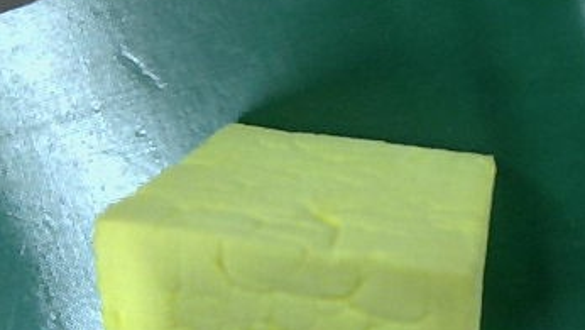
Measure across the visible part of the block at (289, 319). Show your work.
Real span ≈ 6.4 cm
Edge pixels: (102, 319), (479, 319)
Span in pixels = 479 − 102 = 377 px
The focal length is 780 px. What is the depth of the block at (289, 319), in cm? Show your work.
Distance from the camera = focal length × real span ÷ span in pixels = 780 × 6.4 ÷ 377 = 13.2 cm
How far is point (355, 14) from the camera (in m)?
0.168
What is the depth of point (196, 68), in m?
0.173
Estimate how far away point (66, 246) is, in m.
0.183
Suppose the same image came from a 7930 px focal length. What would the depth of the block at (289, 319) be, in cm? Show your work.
Distance from the camera = focal length × real span ÷ span in pixels = 7930 × 6.4 ÷ 377 = 134.6 cm
